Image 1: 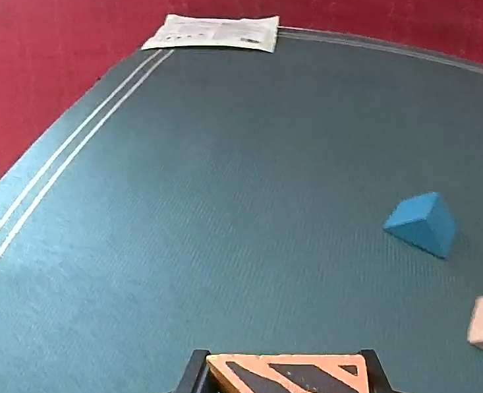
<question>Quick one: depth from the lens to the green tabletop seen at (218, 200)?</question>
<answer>230 mm</answer>
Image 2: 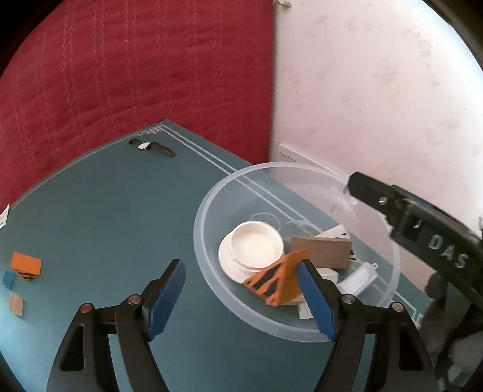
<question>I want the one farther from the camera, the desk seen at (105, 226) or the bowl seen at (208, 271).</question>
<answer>the desk</answer>
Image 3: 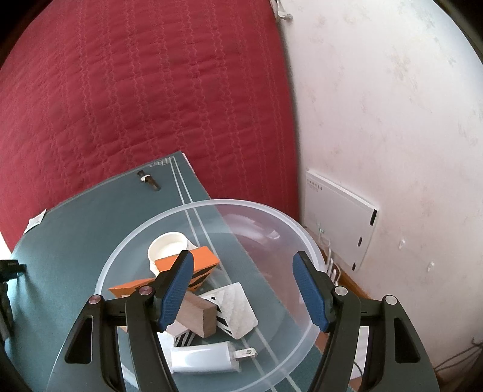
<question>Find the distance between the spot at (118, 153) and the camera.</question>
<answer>538 mm</answer>
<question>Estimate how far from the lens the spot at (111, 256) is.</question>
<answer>176 mm</answer>
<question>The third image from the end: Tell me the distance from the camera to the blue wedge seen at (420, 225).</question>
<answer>192 mm</answer>
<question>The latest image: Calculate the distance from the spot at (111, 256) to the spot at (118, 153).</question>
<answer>520 mm</answer>
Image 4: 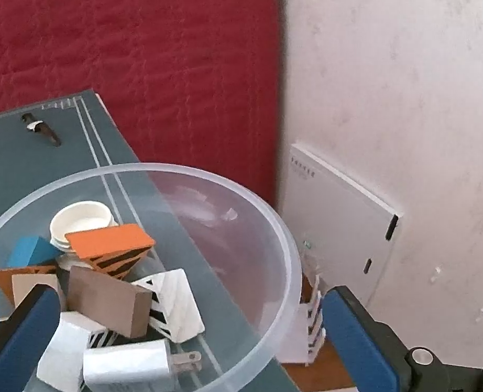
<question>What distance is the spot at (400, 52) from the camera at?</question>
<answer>543 mm</answer>
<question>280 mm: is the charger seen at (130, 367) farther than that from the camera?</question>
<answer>no</answer>
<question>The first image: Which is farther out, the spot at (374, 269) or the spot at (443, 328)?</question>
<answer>the spot at (374, 269)</answer>
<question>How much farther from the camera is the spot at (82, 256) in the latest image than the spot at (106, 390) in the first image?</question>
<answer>33 mm</answer>
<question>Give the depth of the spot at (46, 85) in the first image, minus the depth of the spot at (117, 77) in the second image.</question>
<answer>299 mm</answer>
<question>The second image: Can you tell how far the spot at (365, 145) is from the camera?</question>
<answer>551 mm</answer>
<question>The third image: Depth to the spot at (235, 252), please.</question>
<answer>212 mm</answer>
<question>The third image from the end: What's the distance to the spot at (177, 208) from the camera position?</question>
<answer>235 mm</answer>
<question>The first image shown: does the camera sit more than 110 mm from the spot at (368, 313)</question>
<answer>yes</answer>
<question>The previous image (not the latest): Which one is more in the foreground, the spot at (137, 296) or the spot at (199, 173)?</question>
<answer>the spot at (137, 296)</answer>
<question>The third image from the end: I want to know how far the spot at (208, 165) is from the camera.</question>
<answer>313 mm</answer>
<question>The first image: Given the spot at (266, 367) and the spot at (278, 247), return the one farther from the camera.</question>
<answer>the spot at (278, 247)</answer>
